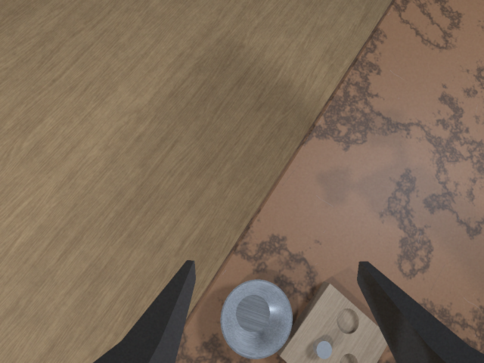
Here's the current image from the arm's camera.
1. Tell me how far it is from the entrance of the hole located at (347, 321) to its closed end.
6 mm
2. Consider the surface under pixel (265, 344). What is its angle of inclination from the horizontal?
51°
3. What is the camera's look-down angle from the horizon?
75°
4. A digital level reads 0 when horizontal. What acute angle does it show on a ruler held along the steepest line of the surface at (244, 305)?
0°
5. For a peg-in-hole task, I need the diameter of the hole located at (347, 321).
29 mm
